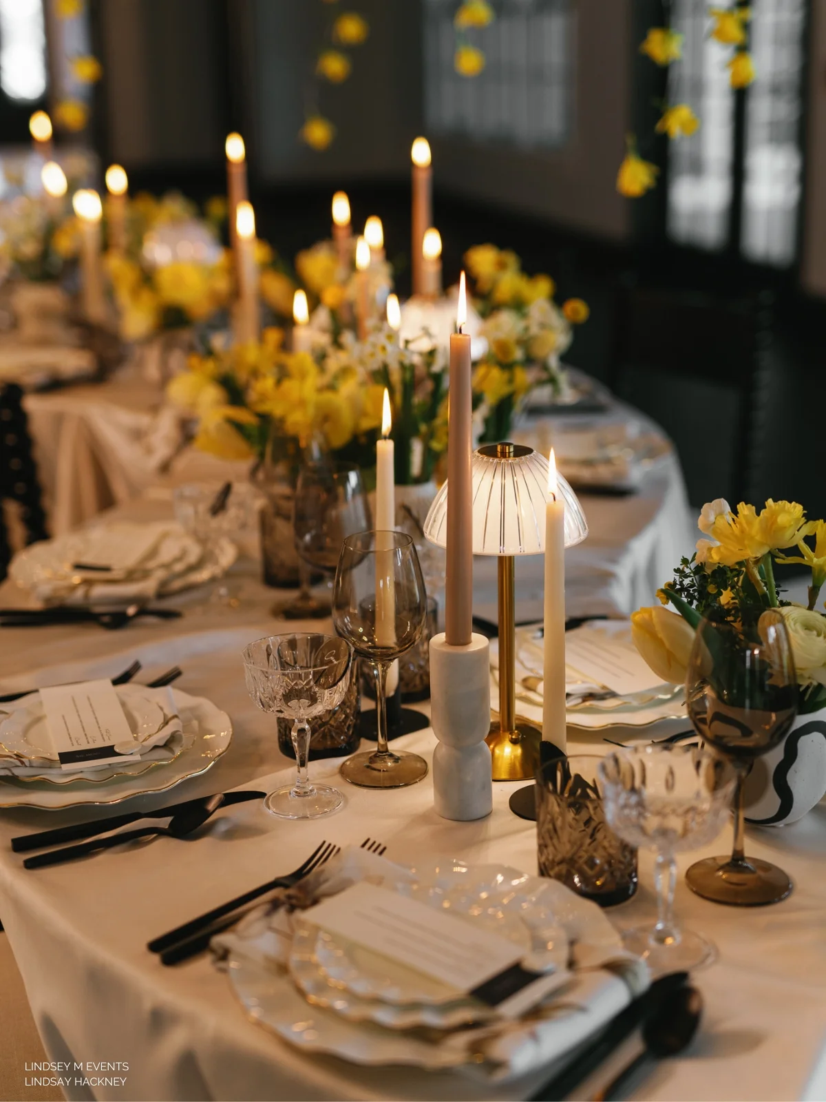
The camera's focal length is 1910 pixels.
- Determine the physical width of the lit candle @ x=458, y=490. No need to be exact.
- About 2 centimeters
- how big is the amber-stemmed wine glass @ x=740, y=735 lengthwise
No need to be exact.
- About 22 centimeters
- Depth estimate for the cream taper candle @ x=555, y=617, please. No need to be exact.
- About 154 centimeters
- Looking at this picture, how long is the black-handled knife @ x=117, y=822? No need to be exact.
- About 22 centimeters
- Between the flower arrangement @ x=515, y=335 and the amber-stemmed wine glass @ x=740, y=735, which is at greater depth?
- The flower arrangement
